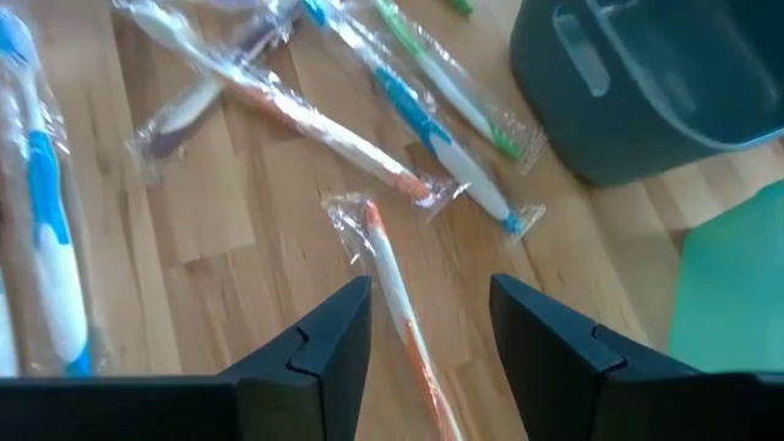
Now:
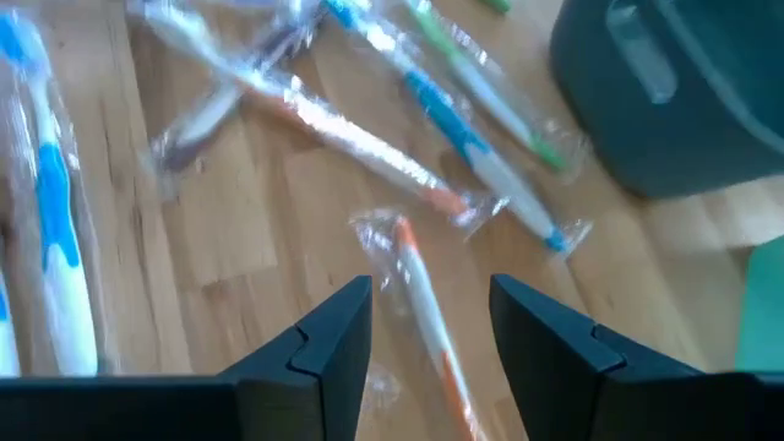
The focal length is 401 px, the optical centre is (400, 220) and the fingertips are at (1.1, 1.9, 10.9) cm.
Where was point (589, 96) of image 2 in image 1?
[542, 92]
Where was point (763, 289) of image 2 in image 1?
[699, 267]
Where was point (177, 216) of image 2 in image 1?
[161, 198]
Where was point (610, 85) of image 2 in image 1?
[559, 82]
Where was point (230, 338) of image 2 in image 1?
[211, 309]
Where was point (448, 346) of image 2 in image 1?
[411, 315]
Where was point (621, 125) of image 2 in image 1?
[569, 118]
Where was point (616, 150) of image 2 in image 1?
[569, 142]
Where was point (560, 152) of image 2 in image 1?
[517, 143]
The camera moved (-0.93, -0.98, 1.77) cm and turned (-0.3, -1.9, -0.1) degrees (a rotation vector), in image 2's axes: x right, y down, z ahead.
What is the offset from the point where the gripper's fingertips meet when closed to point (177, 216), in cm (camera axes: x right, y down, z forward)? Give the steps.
Match in image 1: (161, 198)
Lens distortion: small
Without the rotation = (161, 198) rotated by (0.3, 1.9, 0.1) degrees = (179, 196)
Shift in y = 196 − 216 = -20 px
Pixels from centre = 196 − 220 = -24 px
Depth = (focal length × move down − pixels from centre × move ahead) / shift = (401 × (-0.98) − (-24) × 1.77) / (-20) = (-392.98 − (-42.48)) / (-20) = -350.5 / (-20) = 17.5 cm
Right of the camera ≈ -9.9 cm
Down from the camera ≈ -0.2 cm
From the fingertips = (right, down, depth) − fingertips = (-9.9, -0.2, 17.5) − (1.1, 1.9, 10.9) = (-11.0, -2.1, 6.6) cm
Between the fingers? no
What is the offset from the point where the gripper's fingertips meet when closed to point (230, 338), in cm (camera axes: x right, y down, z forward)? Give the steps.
Match in image 1: (211, 309)
Lens distortion: small
Without the rotation = (211, 309) rotated by (0.3, 1.9, 0.1) degrees = (227, 305)
Shift in y = 305 − 338 = -33 px
Pixels from centre = 305 − 220 = 85 px
Depth = (focal length × move down − pixels from centre × move ahead) / shift = (401 × (-0.98) − 85 × 1.77) / (-33) = (-392.98 − 150.45) / (-33) = -543.43 / (-33) = 16.5 cm
Right of the camera = (x − centre x) × depth / focal length = (230 − 400) × 16.5 / 401 = -7.0 cm
Down from the camera = (y − centre y) × depth / focal length = (338 − 220) × 16.5 / 401 = 4.9 cm
From the fingertips = (right, down, depth) − fingertips = (-7.0, 4.9, 16.5) − (1.1, 1.9, 10.9) = (-8.1, 3.0, 5.6) cm
Between the fingers? no
